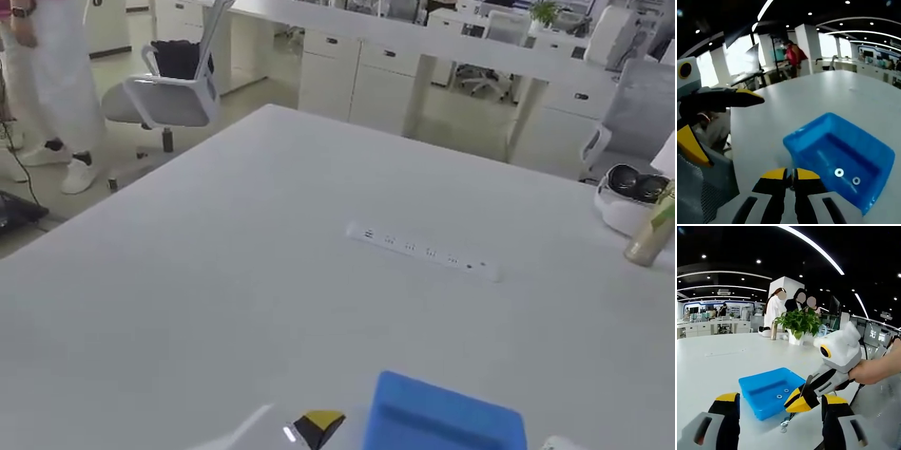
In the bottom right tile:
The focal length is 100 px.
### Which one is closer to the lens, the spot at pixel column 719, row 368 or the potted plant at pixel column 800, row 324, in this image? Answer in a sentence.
Of the potted plant at pixel column 800, row 324 and the spot at pixel column 719, row 368, the one nearer the lens is the spot at pixel column 719, row 368.

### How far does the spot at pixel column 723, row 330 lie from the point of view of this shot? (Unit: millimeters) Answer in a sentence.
Relative to the camera, the spot at pixel column 723, row 330 sits at a depth of 3626mm.

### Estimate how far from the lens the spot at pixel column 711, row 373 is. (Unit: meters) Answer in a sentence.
Seen from the camera, the spot at pixel column 711, row 373 lies at a depth of 0.274m.

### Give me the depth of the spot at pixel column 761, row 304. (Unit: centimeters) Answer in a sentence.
Seen from the camera, the spot at pixel column 761, row 304 lies at a depth of 488.8cm.

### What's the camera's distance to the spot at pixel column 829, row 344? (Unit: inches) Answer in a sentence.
In this image, the depth of the spot at pixel column 829, row 344 is roughly 6.1in.

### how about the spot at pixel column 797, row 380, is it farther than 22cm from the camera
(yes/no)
Yes

